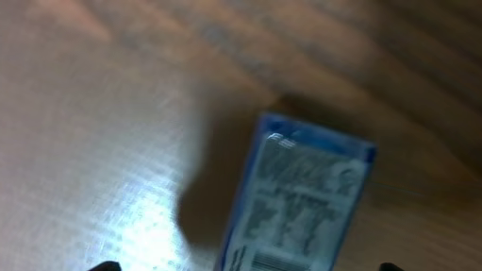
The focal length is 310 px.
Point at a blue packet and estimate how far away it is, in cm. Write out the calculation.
Location: (295, 231)
Edge pixels: (231, 215), (339, 248)
Apparent size = √((339 − 231)² + (248 − 215)²) = 113 px
Real size ≈ 3.7 cm
Depth = focal length × real size / apparent size = 310 × 3.7 / 113 = 10.2 cm
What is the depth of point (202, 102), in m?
0.118
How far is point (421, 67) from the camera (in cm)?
11.2
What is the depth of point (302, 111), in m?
0.117
